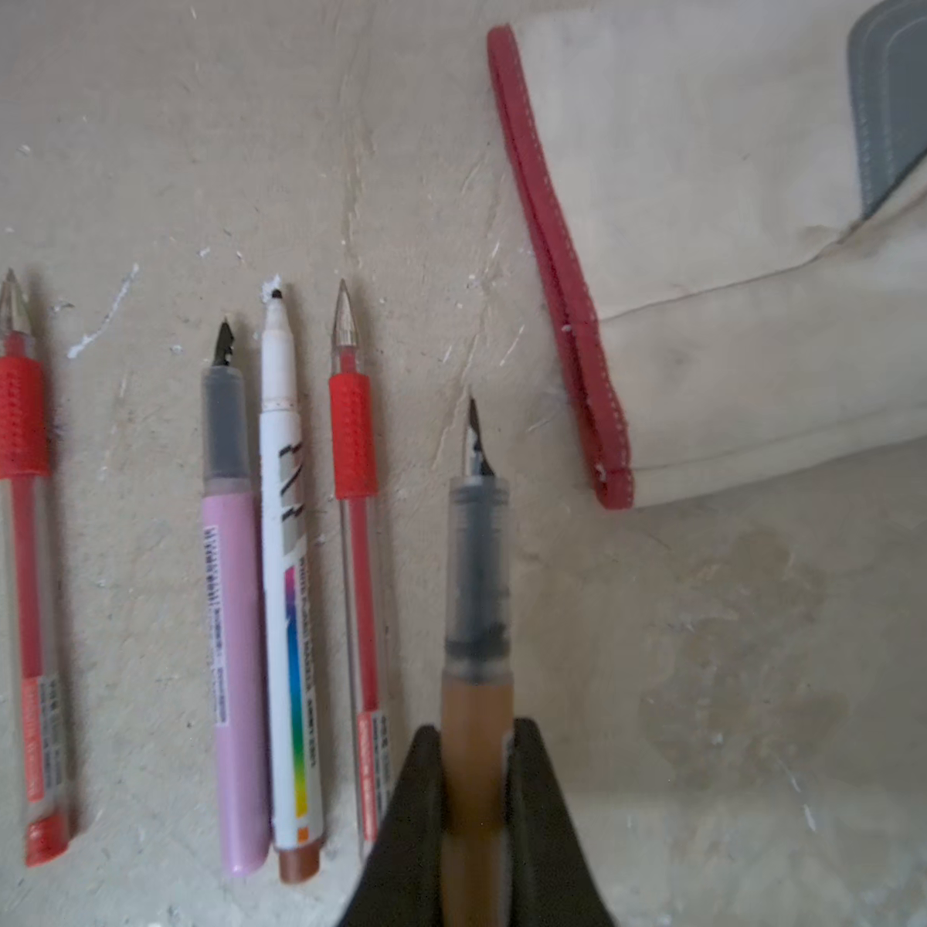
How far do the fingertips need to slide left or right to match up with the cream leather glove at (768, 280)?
About 0.078 m to the right, I think.
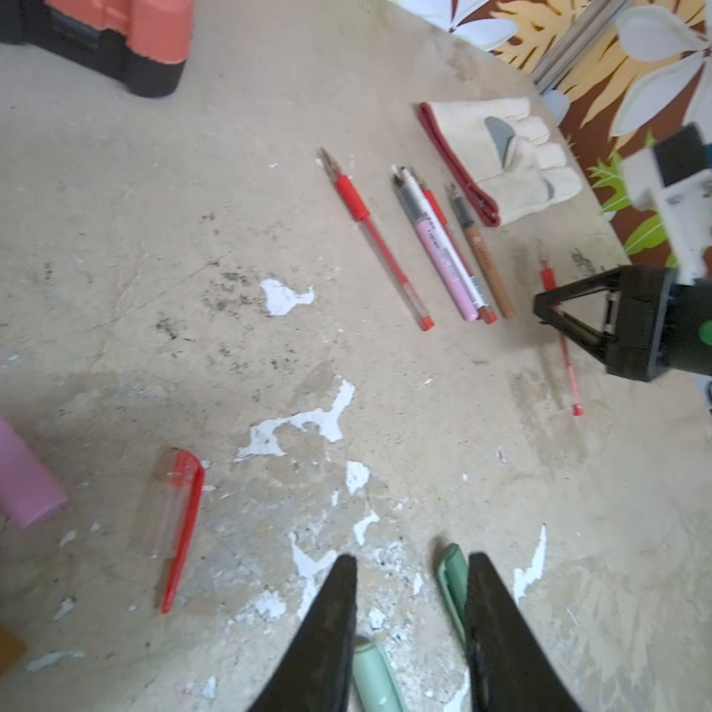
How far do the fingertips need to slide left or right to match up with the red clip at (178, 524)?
About 0.088 m to the left, I think.
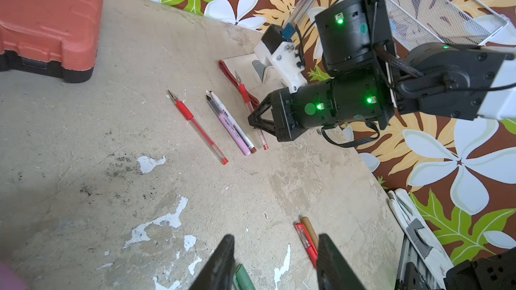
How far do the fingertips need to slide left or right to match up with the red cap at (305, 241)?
About 0.049 m to the right, I think.
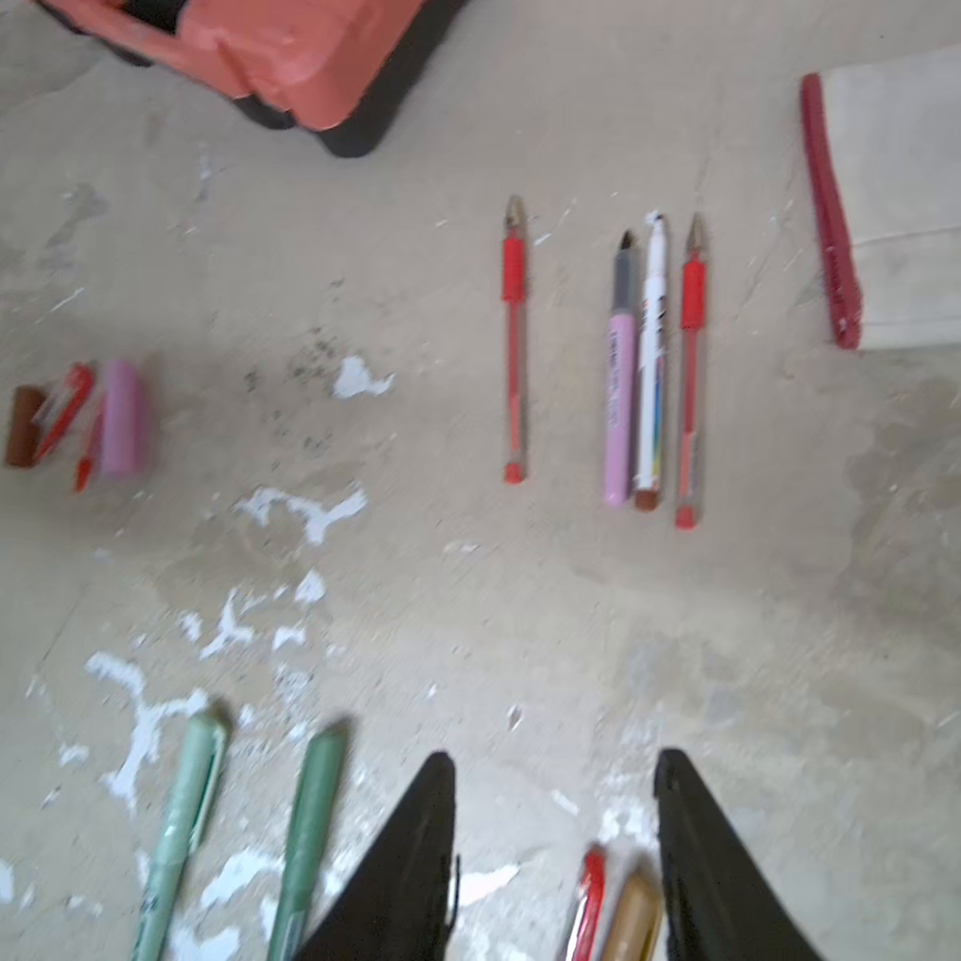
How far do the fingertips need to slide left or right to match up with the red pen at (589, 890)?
About 0.017 m to the right, I think.
